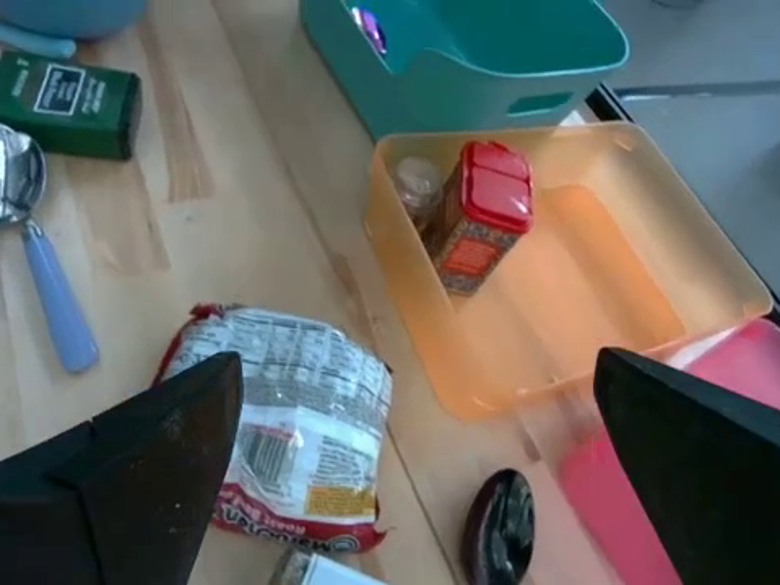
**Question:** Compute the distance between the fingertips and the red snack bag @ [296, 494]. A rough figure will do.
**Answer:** Approx. 16 cm

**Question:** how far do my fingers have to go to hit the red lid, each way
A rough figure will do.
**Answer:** Right 6 cm; up 1 cm; forward 24 cm

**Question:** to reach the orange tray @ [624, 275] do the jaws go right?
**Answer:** Yes

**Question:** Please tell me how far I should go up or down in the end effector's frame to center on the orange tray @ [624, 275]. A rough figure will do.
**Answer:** Down 9 cm

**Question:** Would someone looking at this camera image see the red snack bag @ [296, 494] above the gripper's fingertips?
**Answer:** No

